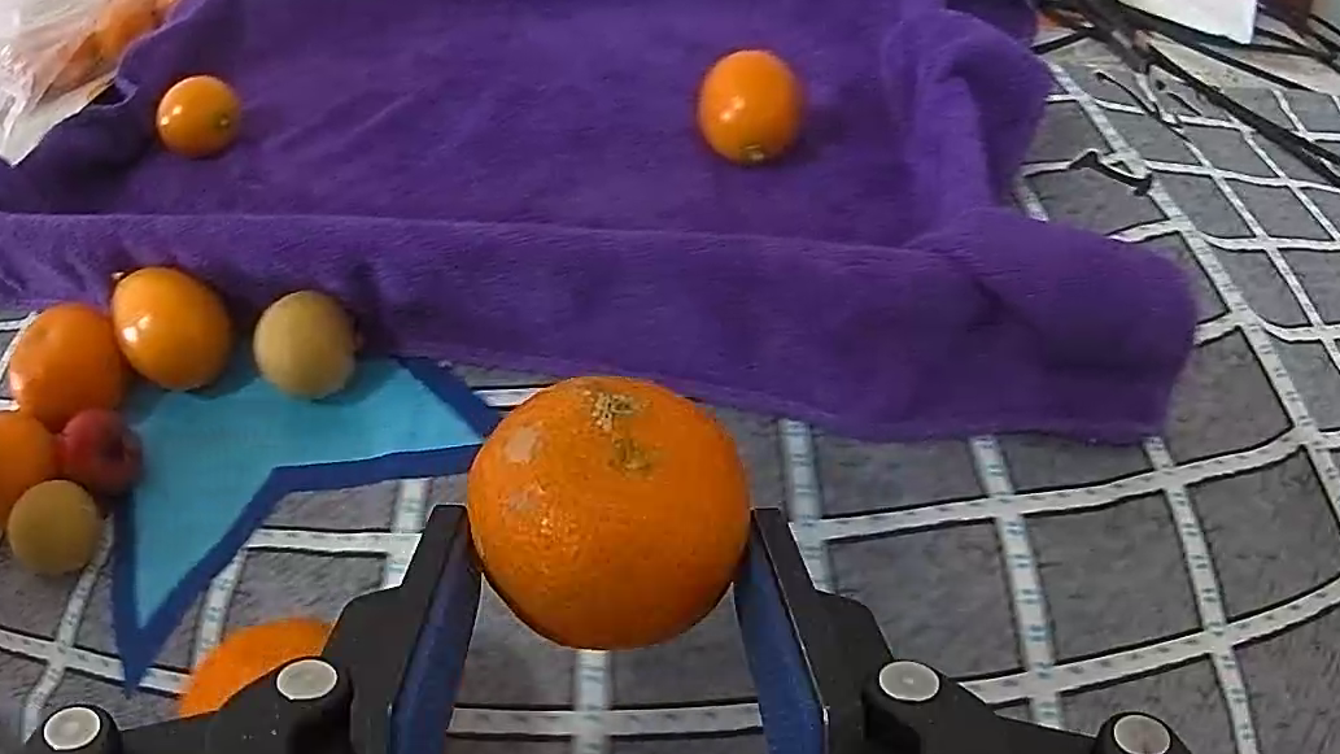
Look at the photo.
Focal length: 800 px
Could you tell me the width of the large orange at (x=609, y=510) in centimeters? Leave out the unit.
3.8

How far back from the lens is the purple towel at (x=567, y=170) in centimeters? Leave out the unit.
24.5

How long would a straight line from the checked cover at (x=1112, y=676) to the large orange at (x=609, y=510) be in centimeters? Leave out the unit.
10.7

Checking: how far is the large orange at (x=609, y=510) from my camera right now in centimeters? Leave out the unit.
9.9

